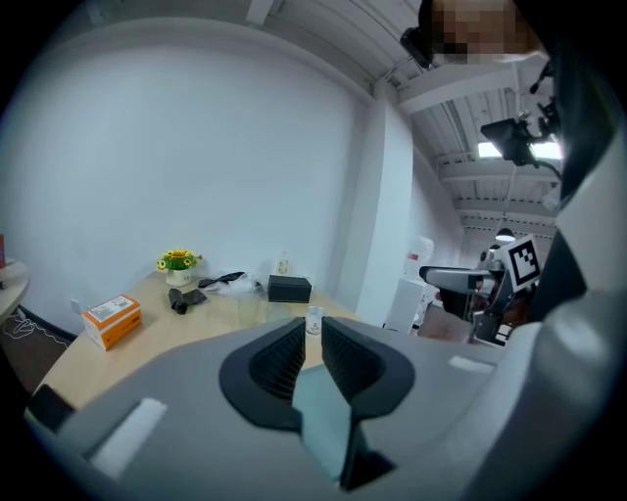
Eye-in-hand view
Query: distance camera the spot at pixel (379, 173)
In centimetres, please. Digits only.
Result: 106.3
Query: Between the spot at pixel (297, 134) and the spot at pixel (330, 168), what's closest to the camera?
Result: spot at pixel (297, 134)
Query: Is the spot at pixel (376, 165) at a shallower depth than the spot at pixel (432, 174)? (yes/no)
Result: Yes.
